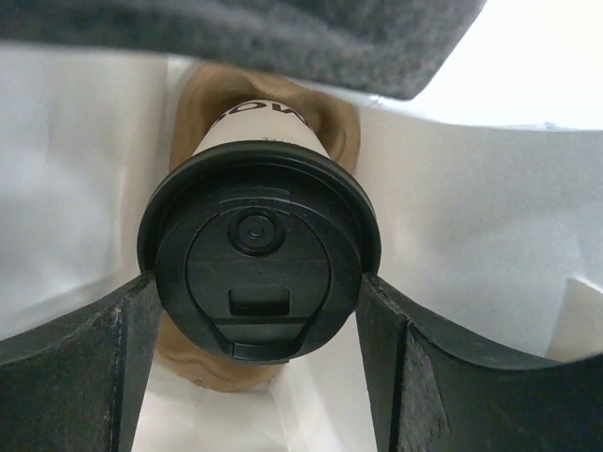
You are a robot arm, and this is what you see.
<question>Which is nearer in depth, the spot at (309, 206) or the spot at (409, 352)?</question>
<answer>spot at (409, 352)</answer>
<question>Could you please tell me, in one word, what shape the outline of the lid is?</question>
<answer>Round</answer>
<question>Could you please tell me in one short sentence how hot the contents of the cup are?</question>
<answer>I'm afraid the photo can't show how hot the contents are.</answer>
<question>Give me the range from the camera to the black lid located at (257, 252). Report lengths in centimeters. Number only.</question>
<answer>13.1</answer>
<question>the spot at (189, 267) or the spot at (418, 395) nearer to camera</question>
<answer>spot at (418, 395)</answer>
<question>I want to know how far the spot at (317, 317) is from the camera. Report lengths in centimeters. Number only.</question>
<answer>14.7</answer>
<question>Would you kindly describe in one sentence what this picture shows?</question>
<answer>A view from above shows a pale cup with a black lid between dark gripper fingers, with a brown object beneath it and whitish surfaces on either side.</answer>
